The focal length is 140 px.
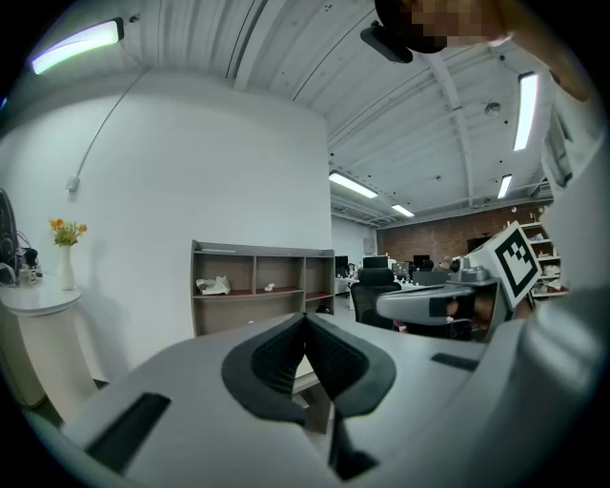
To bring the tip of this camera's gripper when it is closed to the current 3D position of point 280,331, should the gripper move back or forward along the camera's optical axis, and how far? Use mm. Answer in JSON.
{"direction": "back", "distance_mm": 33}

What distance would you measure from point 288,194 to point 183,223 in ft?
2.316

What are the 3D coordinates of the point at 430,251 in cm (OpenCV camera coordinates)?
(410.7, 25.4, 383.2)

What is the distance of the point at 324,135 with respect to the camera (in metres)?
1.317

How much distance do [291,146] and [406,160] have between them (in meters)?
2.147

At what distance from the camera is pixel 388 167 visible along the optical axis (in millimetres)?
2240

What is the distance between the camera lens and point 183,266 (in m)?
0.644

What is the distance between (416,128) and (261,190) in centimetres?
212.7

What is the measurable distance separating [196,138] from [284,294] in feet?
3.982

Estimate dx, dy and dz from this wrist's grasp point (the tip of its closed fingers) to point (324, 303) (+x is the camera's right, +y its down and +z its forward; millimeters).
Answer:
(136, 386, 887)

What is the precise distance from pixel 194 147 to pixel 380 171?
2.850m

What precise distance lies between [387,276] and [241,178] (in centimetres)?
151.6

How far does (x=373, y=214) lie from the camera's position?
421.5 cm

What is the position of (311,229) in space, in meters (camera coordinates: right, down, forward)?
(0.050, -0.109, 1.098)

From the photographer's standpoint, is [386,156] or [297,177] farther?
[386,156]

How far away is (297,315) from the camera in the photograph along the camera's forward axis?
10.2cm

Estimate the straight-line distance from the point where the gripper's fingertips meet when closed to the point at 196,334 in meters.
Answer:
0.789

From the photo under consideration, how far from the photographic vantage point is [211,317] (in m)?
0.677

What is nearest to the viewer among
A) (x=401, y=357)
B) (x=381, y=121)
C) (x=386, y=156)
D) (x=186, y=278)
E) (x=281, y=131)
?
(x=401, y=357)

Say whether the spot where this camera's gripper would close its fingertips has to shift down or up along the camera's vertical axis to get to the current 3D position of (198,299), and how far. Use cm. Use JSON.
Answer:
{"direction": "down", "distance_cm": 25.6}

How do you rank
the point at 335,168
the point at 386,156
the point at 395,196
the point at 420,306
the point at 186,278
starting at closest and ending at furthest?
the point at 420,306
the point at 186,278
the point at 386,156
the point at 335,168
the point at 395,196

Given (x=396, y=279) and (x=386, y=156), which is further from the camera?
(x=396, y=279)

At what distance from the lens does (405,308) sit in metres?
0.122

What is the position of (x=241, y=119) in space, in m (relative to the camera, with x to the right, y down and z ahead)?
(-0.490, -0.965, 0.861)

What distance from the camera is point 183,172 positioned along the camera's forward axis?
0.659m

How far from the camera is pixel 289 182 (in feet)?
3.393

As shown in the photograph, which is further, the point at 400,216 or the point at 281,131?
the point at 400,216
